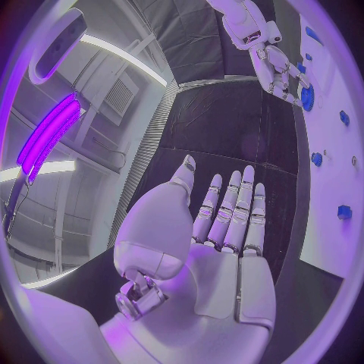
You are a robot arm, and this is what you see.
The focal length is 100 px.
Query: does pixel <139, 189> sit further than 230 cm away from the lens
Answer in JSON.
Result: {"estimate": false}
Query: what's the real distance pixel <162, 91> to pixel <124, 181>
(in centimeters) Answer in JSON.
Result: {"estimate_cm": 163.3}
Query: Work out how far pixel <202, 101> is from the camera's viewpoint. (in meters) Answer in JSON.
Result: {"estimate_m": 1.030}
